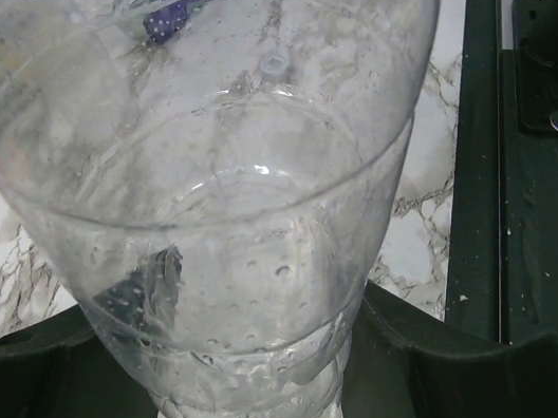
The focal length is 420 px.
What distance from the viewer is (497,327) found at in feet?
0.880

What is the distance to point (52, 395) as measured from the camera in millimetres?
62

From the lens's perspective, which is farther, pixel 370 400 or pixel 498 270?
pixel 498 270

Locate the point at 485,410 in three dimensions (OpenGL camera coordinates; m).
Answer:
(0.024, -0.023, -0.048)

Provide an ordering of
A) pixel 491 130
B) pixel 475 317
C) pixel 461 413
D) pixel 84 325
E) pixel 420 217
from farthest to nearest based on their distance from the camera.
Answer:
pixel 491 130
pixel 420 217
pixel 475 317
pixel 84 325
pixel 461 413

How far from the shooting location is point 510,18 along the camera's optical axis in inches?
16.99

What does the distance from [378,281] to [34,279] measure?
261 mm

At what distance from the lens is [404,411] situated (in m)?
0.066

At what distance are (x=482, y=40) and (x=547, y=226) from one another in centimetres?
21.8

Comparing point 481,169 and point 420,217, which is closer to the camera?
point 420,217

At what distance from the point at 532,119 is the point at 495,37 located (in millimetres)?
125

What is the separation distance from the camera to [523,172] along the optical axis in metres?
0.326

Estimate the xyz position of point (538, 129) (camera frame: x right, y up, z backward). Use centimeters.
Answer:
(21.1, 6.5, -33.9)

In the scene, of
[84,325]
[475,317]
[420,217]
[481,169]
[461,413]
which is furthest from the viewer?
[481,169]

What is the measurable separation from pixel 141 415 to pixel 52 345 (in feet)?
0.153

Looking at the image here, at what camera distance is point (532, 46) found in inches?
14.85

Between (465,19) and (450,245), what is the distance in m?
0.274

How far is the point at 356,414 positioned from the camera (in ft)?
0.339

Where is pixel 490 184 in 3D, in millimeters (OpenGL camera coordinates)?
(168, 20, -329)

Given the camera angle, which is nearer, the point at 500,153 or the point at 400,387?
the point at 400,387

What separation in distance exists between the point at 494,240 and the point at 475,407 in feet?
0.940

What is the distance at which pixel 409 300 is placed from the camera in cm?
27.8

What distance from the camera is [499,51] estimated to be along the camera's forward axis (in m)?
0.406
